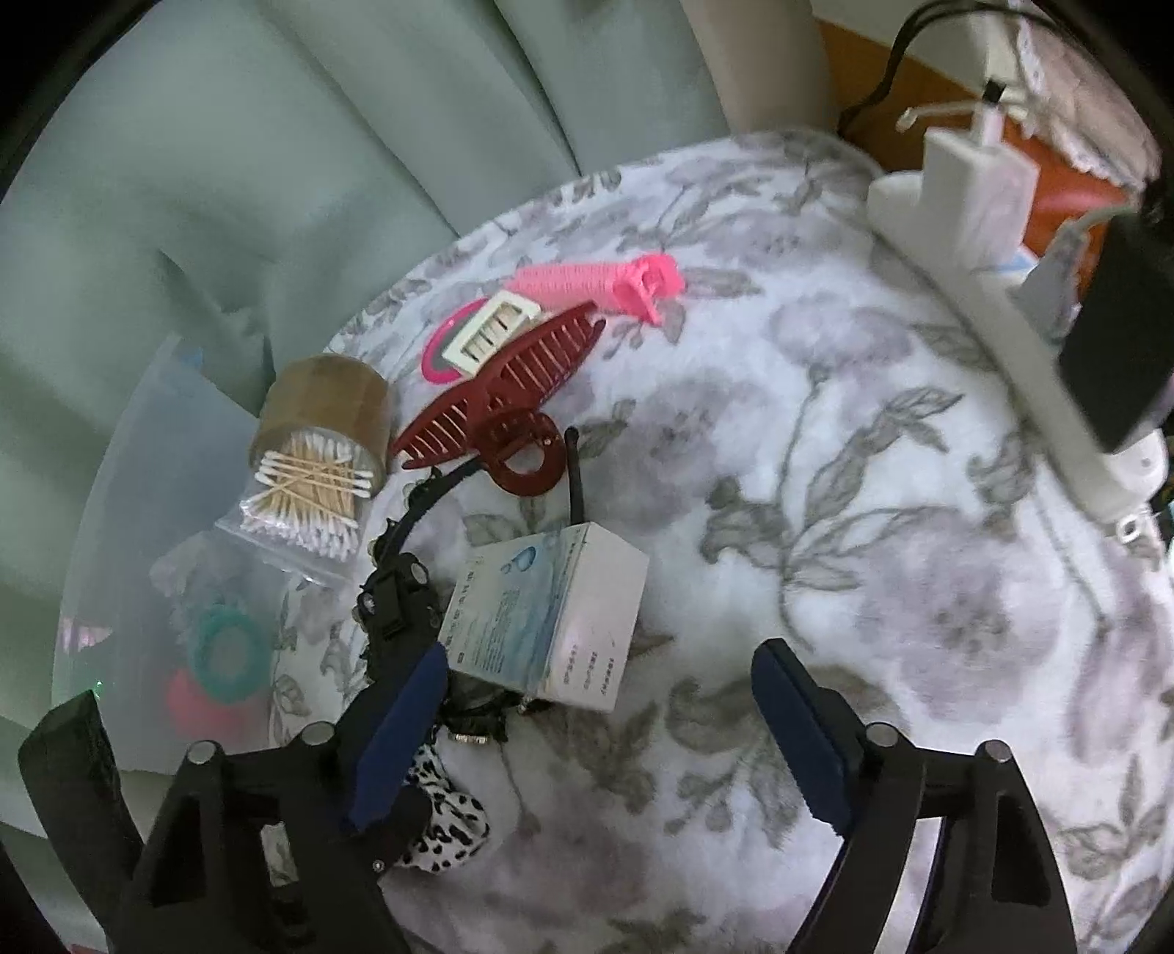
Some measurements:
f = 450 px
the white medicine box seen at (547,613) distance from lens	11 cm
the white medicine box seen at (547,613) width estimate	4 cm
